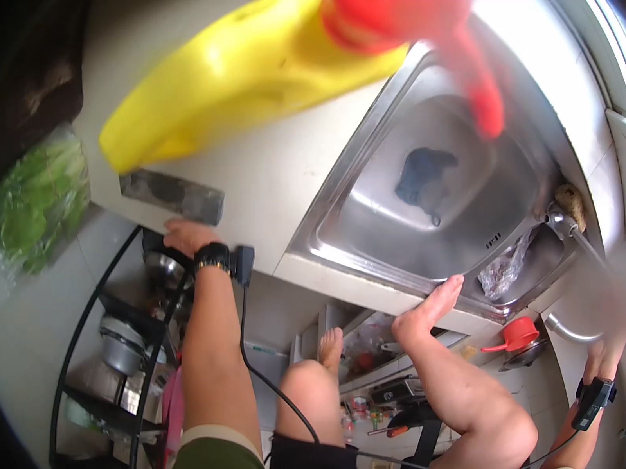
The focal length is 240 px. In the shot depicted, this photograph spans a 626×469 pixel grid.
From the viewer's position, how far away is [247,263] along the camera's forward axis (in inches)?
15.59

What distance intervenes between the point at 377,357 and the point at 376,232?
3.893ft

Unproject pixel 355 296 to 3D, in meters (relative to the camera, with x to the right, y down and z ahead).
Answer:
(0.089, 0.132, 0.494)

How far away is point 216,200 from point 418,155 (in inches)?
17.05

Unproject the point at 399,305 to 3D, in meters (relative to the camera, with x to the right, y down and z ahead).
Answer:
(0.196, 0.162, 0.508)

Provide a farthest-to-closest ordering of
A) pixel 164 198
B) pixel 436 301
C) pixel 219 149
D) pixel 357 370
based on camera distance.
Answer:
pixel 357 370 > pixel 436 301 > pixel 164 198 > pixel 219 149

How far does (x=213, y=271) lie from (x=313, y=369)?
236 millimetres

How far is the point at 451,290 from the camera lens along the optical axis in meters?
0.469

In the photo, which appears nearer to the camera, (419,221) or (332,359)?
(419,221)

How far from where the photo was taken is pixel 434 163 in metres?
0.492

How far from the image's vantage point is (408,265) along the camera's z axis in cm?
48.8

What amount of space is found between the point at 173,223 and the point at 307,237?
24.0 cm

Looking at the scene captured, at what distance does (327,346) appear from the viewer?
726mm

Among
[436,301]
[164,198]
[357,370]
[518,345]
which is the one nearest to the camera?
[164,198]

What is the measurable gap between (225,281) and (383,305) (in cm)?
34.4

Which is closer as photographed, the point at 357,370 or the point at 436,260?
the point at 436,260

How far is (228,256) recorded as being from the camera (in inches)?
15.09

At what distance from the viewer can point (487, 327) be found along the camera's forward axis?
58.3cm

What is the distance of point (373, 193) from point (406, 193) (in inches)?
3.22

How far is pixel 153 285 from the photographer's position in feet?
3.750

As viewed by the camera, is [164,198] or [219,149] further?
[164,198]

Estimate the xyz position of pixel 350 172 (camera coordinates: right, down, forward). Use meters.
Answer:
(0.053, -0.088, 0.331)

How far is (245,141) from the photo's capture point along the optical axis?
288mm
